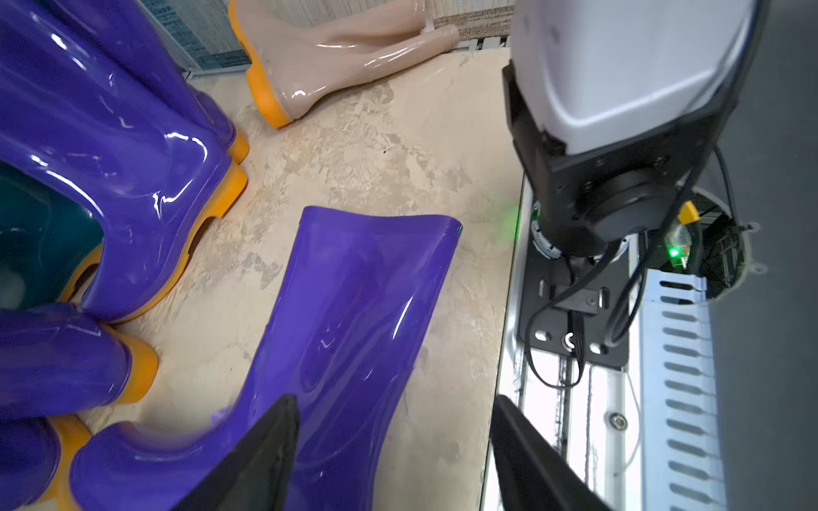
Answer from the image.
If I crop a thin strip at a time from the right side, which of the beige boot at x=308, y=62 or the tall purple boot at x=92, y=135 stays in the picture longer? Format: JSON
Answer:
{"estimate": "the tall purple boot"}
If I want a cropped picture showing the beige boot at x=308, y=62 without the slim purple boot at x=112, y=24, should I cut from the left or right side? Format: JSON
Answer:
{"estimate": "left"}
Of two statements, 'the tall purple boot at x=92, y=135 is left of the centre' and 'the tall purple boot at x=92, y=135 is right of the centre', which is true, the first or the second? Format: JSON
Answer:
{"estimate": "the first"}
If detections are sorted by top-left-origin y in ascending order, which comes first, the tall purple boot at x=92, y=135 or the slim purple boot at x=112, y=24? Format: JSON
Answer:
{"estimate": "the slim purple boot"}
